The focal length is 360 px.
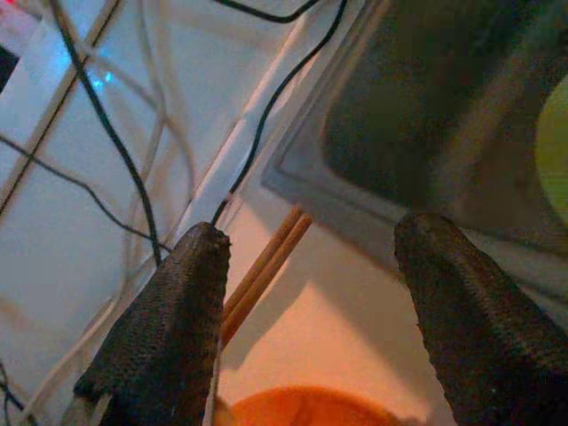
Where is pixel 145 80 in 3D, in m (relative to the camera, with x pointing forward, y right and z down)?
(0.347, -0.139, -0.129)

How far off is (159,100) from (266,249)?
19.6 cm

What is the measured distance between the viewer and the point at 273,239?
0.282 metres

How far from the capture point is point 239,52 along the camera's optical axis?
37.9cm

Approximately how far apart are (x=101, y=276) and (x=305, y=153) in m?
0.257

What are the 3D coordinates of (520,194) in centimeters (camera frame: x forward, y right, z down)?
(31.1, 20.1, -1.7)

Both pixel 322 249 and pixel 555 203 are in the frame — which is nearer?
pixel 322 249

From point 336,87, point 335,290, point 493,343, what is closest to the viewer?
point 493,343

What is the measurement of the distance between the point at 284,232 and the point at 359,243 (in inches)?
3.30

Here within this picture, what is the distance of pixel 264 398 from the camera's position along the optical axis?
19.7 cm

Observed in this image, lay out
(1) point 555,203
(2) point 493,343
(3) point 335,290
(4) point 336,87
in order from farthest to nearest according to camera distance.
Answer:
(4) point 336,87 > (1) point 555,203 > (3) point 335,290 > (2) point 493,343

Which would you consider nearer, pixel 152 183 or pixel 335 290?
pixel 335 290

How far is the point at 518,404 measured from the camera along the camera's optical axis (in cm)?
5.7

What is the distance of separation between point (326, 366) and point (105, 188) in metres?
0.288

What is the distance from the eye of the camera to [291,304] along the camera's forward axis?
0.228m

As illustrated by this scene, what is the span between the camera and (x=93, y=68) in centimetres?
32.6

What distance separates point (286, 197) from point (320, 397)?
167mm

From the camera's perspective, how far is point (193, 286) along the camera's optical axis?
0.241 feet

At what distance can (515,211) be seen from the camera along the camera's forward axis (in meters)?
0.309

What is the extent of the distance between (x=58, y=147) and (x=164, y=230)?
0.131 m

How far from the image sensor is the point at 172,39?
0.348 metres

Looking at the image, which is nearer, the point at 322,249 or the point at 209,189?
the point at 322,249

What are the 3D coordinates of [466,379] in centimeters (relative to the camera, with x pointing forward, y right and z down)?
(7.0, 3.4, 3.2)
